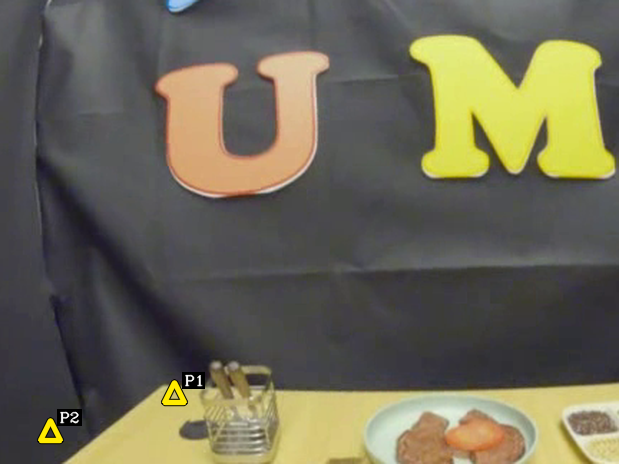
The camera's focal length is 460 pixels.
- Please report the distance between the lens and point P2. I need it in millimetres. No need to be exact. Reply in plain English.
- The distance between the lens and point P2 is 699 mm.
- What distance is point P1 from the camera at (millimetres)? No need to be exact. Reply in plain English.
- From the lens, point P1 is about 756 mm away.
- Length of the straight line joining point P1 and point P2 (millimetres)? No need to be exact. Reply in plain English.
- The 3D distance between point P1 and point P2 comes to 275 mm.
